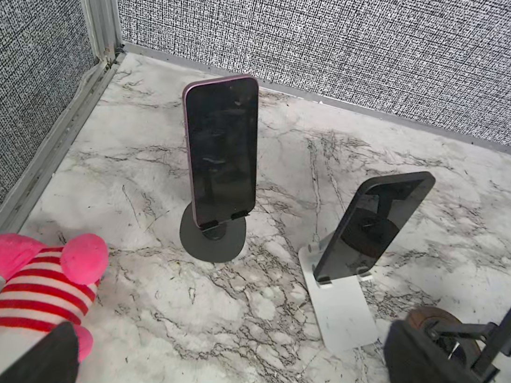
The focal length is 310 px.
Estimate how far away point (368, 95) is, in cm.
58.1
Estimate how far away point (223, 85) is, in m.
0.270
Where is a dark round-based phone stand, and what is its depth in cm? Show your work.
Location: (215, 245)
Edge pixels: (180, 227), (243, 244)
Apparent span = sqrt((243 - 180)^2 + (244 - 227)^2) = 65 px
Physical span ≈ 8.1 cm
Distance from the camera = focal length * physical span / apparent span = 310 * 8.1 / 65 = 38.6 cm
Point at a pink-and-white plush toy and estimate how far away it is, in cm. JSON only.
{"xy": [53, 276], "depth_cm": 27.5}
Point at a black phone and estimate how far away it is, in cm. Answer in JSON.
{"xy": [218, 101], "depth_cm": 27.5}
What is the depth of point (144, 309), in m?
0.336
